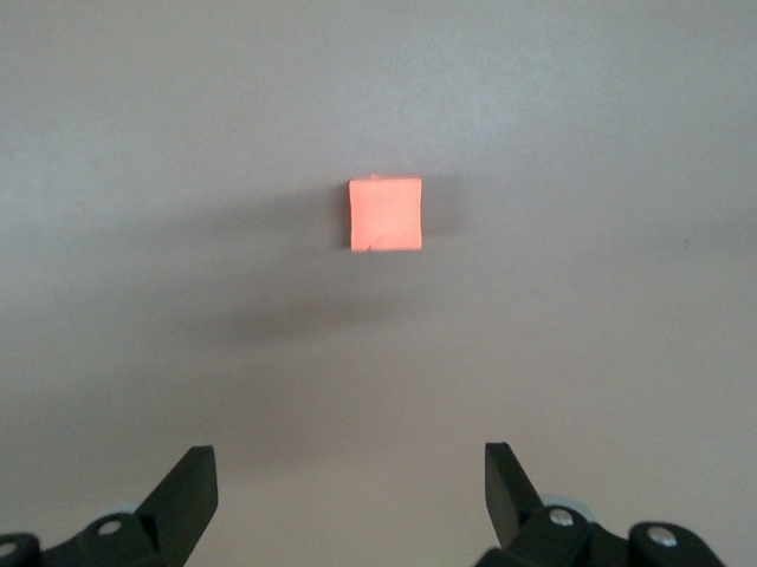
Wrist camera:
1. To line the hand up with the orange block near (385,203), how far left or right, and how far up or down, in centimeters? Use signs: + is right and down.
(+1.6, -10.3)
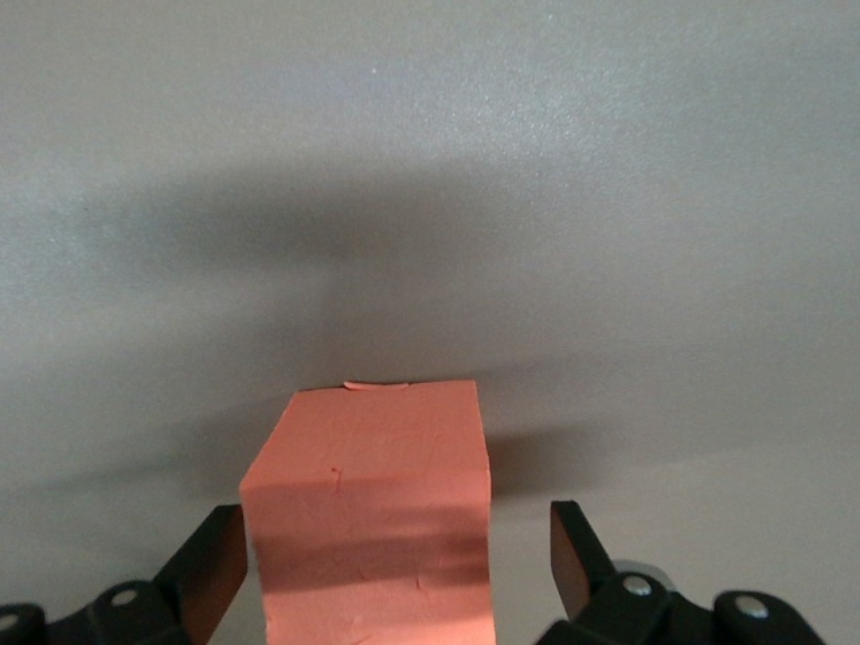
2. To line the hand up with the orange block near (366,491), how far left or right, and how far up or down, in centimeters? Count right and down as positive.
(-0.6, -2.4)
